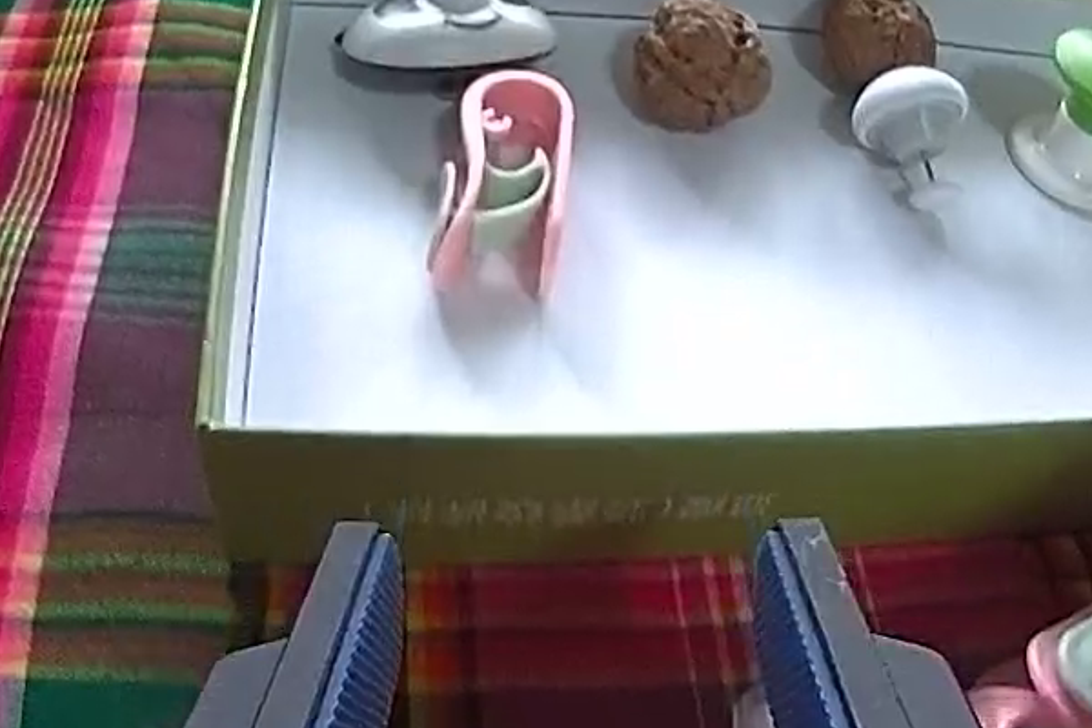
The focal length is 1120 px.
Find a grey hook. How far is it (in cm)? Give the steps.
Position in the image: (441, 24)
Opposite edges: (348, 25), (533, 5)
Span in pixels = √((533 - 348)² + (25 - 5)²) = 186 px
True span ≈ 3.8 cm
Distance from the camera = focal length · true span / span in pixels = 1120 · 3.8 / 186 = 22.9 cm
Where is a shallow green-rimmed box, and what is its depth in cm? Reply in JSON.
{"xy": [723, 470], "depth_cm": 15.2}
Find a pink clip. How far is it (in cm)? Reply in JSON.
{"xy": [508, 188], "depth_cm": 20.7}
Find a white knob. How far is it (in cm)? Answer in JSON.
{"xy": [914, 124], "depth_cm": 23.3}
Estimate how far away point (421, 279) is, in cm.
20.3
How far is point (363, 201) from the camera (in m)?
0.214
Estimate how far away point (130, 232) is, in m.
0.203
